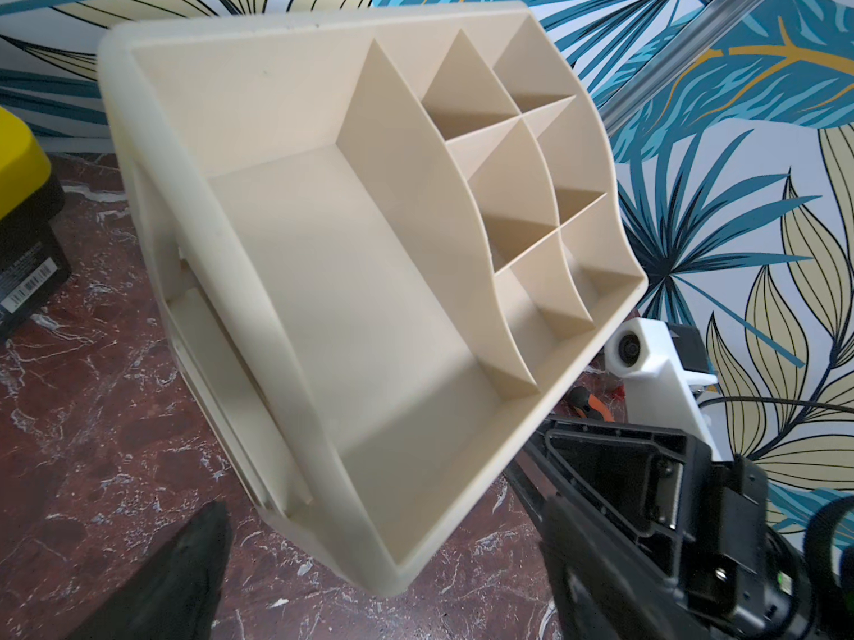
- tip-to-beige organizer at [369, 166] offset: left: 0.3 in / up: 2.4 in / forward: 4.8 in
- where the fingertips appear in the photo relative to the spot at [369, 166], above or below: below
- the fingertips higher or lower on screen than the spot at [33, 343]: lower
